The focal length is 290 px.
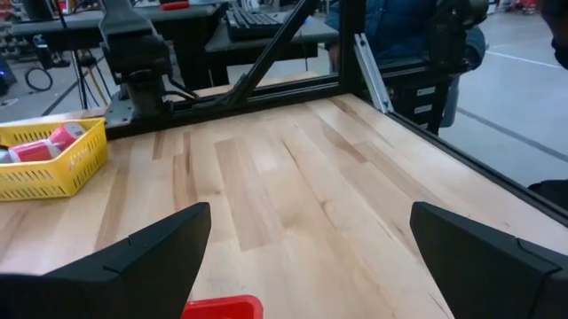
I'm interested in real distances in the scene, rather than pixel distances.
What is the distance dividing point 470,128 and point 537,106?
0.722 meters

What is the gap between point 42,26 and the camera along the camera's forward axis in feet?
2.260

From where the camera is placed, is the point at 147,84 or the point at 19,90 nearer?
the point at 147,84

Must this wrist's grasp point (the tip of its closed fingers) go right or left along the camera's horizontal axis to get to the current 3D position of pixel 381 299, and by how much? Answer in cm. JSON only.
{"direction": "right", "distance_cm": 5.8}

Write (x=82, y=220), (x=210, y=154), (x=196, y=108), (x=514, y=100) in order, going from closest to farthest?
(x=82, y=220), (x=210, y=154), (x=196, y=108), (x=514, y=100)

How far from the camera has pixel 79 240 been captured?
0.276m

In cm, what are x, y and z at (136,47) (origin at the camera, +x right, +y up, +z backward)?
(-21.2, 16.2, -40.1)

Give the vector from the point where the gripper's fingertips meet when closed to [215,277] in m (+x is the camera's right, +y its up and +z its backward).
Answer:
(-0.068, -0.075, -0.123)

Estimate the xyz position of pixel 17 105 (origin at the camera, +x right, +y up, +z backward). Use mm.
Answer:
(-3060, 650, -3229)

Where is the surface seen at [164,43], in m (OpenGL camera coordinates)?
(-0.180, 0.175, -0.421)

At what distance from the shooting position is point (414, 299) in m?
0.205

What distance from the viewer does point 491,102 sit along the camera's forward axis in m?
2.334

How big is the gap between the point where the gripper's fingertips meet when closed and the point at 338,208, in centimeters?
18.7

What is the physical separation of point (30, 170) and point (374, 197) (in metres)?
0.372

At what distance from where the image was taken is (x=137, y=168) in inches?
14.98

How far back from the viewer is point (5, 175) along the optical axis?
1.020 feet

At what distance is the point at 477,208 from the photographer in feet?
0.904

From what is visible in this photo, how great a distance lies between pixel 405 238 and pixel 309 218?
8.8cm

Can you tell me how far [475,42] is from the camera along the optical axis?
2.222 feet

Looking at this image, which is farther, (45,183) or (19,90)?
(19,90)

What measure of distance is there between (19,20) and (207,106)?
676 mm

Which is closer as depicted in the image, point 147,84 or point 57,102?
point 147,84

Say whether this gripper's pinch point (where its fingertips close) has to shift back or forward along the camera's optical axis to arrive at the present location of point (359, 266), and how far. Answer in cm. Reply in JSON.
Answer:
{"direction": "forward", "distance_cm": 12.2}

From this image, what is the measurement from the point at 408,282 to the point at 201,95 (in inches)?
19.64

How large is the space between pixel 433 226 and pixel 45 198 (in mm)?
416

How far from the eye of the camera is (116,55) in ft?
1.289

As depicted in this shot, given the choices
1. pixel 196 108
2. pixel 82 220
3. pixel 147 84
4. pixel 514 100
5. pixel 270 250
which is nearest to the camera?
pixel 270 250
